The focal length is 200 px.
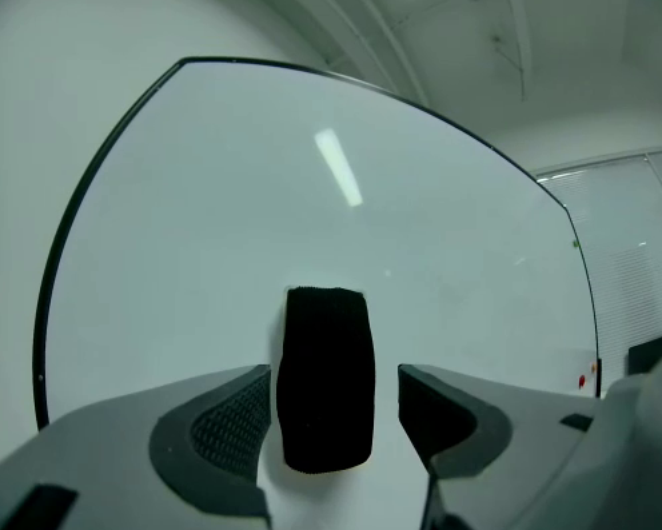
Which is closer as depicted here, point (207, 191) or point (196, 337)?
point (196, 337)

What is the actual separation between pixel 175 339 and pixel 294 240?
11.1cm

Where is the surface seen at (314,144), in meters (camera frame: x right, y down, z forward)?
(-0.018, -0.125, 0.192)

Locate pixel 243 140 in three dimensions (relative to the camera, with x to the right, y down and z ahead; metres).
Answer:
(-0.085, -0.121, 0.171)

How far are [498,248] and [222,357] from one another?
1.116ft

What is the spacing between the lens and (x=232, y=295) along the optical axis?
0.430 ft

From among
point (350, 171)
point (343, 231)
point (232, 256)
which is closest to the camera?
point (232, 256)

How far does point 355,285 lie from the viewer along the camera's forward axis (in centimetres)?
15.9

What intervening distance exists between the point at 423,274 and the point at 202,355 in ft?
0.636

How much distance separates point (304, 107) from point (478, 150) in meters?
0.340

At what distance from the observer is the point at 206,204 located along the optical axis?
14.4 cm

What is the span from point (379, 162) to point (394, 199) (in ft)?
0.167

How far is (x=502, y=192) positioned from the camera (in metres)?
0.290

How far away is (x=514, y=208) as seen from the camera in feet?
0.950

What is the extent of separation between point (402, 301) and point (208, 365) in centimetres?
15.7

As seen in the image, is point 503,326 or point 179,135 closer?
point 179,135

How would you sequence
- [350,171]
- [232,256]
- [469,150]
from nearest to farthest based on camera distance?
[232,256]
[350,171]
[469,150]

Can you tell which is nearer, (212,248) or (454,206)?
(212,248)

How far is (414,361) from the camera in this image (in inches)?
6.04

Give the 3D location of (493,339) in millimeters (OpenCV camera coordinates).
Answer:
(187, 86, 186)

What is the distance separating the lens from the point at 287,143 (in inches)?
7.22

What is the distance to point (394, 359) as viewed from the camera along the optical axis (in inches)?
5.88

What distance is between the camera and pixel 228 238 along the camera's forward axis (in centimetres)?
14.2
